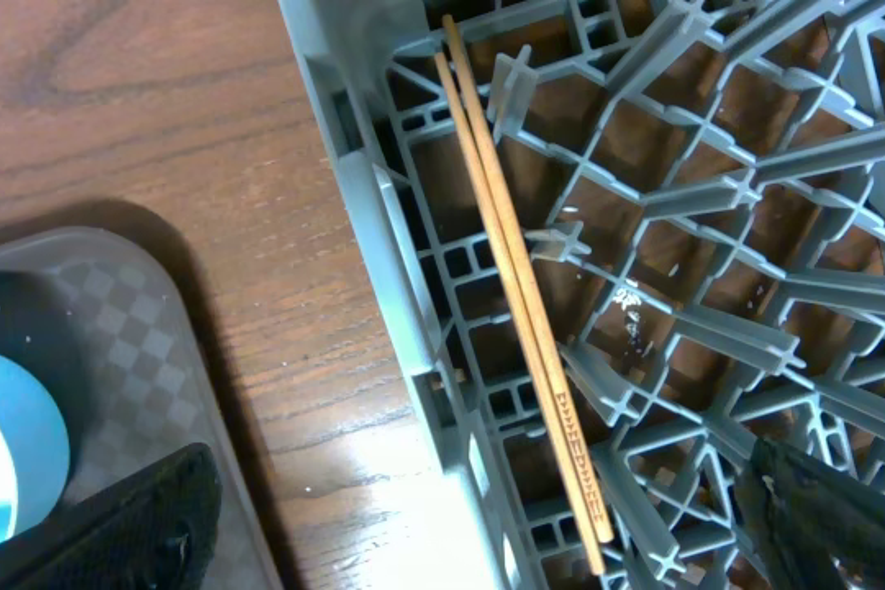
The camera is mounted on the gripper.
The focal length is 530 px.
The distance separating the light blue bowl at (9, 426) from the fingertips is 8.9 inches.
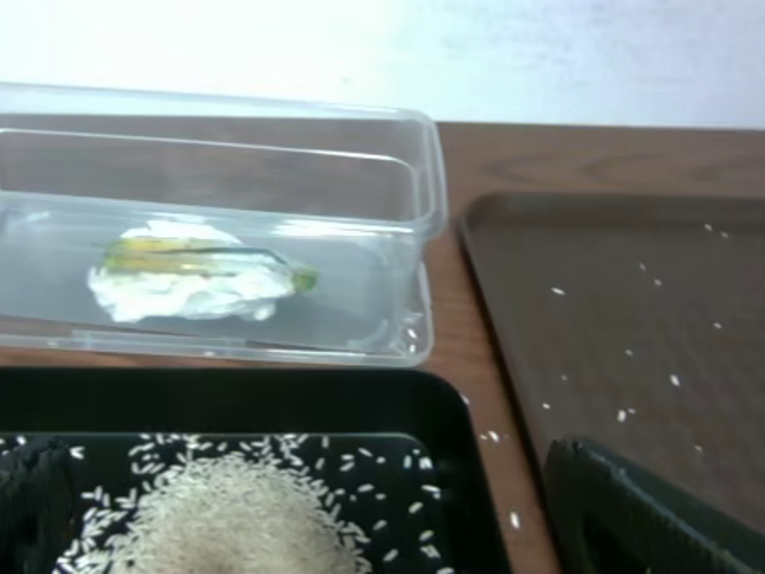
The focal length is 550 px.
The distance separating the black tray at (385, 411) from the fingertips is 7.3 inches.
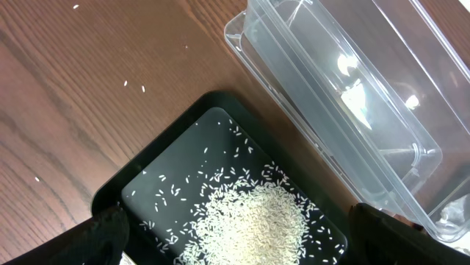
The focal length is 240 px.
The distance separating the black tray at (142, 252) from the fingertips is 8.7 inches.
